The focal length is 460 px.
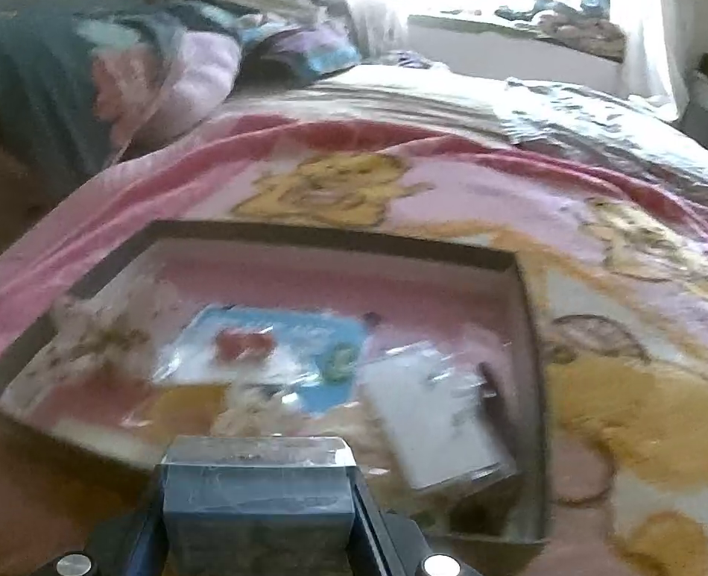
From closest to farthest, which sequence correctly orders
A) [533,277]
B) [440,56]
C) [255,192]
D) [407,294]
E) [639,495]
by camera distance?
[639,495]
[407,294]
[533,277]
[255,192]
[440,56]

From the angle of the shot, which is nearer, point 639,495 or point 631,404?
point 639,495

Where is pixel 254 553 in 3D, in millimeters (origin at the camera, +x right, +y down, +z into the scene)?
(-19, 56, 83)

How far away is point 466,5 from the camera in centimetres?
243.3

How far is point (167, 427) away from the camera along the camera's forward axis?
0.673 feet

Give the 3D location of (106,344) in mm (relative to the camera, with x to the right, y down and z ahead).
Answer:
(-150, 31, 248)

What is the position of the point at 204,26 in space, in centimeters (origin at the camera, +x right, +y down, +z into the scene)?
(-31.6, -65.0, 94.0)

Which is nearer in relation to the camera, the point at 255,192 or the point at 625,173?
the point at 255,192

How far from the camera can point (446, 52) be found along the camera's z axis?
246.1 centimetres

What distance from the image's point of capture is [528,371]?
242 mm

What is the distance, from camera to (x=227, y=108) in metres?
0.96

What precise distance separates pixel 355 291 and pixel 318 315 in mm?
40

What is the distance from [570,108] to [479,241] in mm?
997

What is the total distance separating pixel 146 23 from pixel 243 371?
0.62m

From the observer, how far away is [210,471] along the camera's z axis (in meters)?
0.09

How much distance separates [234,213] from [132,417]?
0.28 metres

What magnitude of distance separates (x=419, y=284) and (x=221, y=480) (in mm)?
274

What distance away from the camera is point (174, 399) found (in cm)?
21.6

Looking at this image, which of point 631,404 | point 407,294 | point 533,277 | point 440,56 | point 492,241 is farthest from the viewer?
point 440,56

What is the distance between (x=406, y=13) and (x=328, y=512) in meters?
2.89

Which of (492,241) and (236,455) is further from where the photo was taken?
(492,241)

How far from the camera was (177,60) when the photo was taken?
1.885ft

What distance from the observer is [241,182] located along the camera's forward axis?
53.3cm
